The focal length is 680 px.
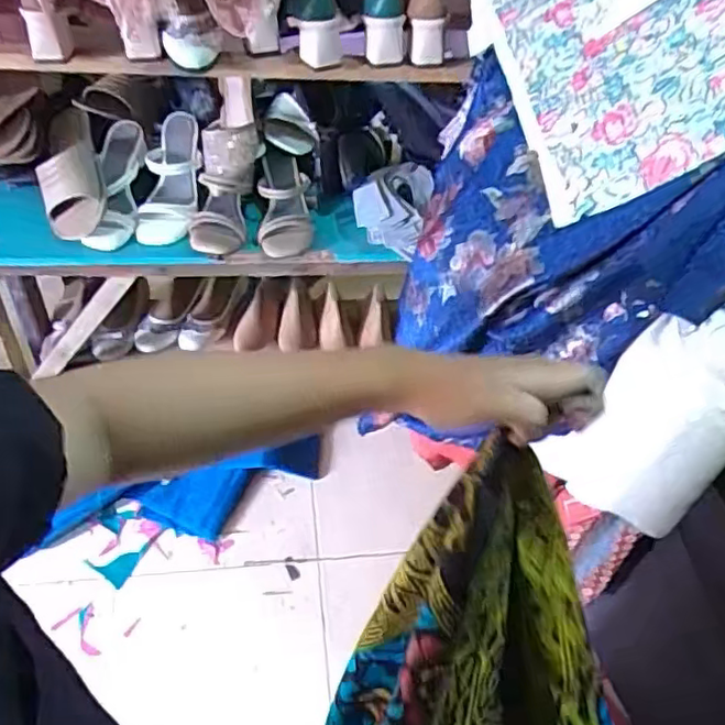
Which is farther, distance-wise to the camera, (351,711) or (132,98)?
(132,98)

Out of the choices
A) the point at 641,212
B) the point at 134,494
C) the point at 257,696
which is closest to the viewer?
the point at 641,212

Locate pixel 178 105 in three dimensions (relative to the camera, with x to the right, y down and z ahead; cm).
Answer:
(-32.0, -44.9, 119.5)

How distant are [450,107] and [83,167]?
1.949 ft

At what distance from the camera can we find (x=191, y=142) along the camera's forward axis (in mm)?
1140

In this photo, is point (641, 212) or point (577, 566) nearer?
point (641, 212)

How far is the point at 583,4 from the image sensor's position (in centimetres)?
78.5

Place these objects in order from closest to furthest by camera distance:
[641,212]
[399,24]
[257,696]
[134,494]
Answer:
[641,212], [399,24], [257,696], [134,494]

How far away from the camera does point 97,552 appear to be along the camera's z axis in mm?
1413

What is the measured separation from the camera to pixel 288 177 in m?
1.115

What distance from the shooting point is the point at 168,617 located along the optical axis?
134.7 centimetres

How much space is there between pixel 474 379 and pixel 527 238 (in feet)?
1.191

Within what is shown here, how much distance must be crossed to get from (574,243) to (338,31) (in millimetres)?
554

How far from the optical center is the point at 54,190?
3.641 ft

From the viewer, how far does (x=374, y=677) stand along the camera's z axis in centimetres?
64.9

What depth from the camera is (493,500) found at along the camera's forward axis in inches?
17.40

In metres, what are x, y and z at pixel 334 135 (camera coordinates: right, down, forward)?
(-0.048, -0.390, 1.183)

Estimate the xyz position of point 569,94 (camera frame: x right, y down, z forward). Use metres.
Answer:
(0.222, -0.288, 0.742)

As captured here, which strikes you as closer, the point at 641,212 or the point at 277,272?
the point at 641,212

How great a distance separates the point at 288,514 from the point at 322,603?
0.224 m

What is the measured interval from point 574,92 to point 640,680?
82.7 cm

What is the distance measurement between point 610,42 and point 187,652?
1.238 metres

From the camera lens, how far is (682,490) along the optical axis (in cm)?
69.4
